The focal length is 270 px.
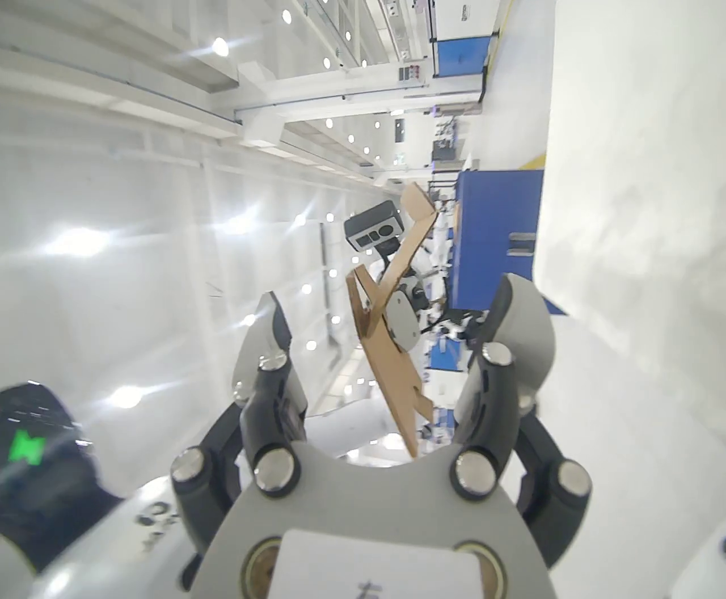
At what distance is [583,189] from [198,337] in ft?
14.064

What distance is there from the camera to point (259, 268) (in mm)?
4583

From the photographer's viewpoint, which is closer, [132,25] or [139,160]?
[132,25]

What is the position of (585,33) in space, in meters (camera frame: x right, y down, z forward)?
(0.342, -0.415, 0.414)

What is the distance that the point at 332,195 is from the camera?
6547 millimetres

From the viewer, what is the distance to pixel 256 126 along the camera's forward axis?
3.918m

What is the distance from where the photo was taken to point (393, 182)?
7.418m

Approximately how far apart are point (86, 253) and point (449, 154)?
21.672 ft

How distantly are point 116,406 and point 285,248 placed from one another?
132.52 inches

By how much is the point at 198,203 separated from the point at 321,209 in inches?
114.55

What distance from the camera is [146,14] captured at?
95.80 inches

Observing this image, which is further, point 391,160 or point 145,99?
point 391,160

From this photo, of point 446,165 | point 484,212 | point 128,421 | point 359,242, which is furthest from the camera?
point 446,165

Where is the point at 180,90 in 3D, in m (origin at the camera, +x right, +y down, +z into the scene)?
(-2.425, -2.443, 3.146)

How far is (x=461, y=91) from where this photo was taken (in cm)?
479.0

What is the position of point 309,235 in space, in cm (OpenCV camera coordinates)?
(-136.3, -111.0, 582.4)

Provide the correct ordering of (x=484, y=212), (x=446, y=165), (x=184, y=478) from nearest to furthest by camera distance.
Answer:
(x=184, y=478) < (x=484, y=212) < (x=446, y=165)

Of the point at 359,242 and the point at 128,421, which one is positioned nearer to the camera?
the point at 359,242

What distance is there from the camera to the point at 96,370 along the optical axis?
2577mm

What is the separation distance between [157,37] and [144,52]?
23.9 cm

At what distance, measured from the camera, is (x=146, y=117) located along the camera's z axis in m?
2.793

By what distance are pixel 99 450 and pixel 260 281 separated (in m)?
2.911

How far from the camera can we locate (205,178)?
3669mm
